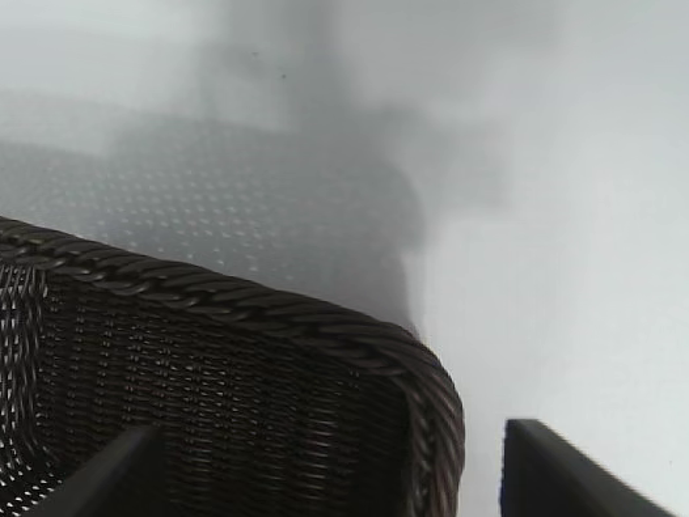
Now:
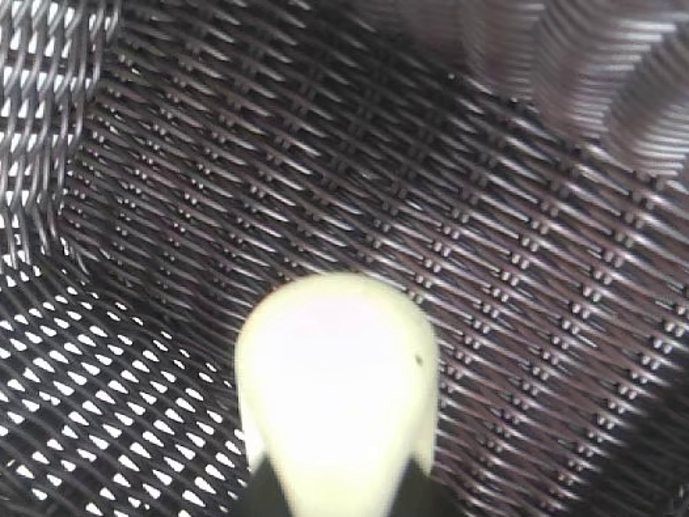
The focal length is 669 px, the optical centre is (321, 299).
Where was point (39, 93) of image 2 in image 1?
[7, 366]
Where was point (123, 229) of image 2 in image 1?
[70, 429]
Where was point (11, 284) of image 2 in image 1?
[12, 479]
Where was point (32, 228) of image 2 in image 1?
[21, 442]
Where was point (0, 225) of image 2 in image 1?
[1, 446]
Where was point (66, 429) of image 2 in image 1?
out of view
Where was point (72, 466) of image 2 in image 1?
out of view
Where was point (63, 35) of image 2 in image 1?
[14, 332]
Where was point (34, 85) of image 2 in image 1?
[3, 363]
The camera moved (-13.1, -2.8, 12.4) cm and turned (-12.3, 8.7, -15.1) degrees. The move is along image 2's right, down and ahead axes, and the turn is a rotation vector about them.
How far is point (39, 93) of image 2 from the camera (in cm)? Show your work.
Match in image 1: (7, 366)
Lens distortion: small
Corrected for the turn = (7, 366) rotated by (12.3, -8.7, 15.1) degrees = (-121, 115)
Shift in x = -121 - 39 = -160 px
Pixels from centre = -121 - 321 = -442 px
Depth = (focal length × move right - pixels from centre × move ahead) / shift = (669 × (-13.1) - (-442) × 12.4) / (-160) = (-8763.9 - (-5480.8)) / (-160) = -3283.1 / (-160) = 20.5 cm
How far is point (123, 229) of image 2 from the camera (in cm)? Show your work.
Match in image 1: (70, 429)
Lens distortion: small
Corrected for the turn = (70, 429) rotated by (12.3, -8.7, 15.1) degrees = (-59, 201)
Shift in x = -59 - 123 = -182 px
Pixels from centre = -59 - 321 = -380 px
Depth = (focal length × move right - pixels from centre × move ahead) / shift = (669 × (-13.1) - (-380) × 12.4) / (-182) = (-8763.9 - (-4712)) / (-182) = -4051.9 / (-182) = 22.3 cm
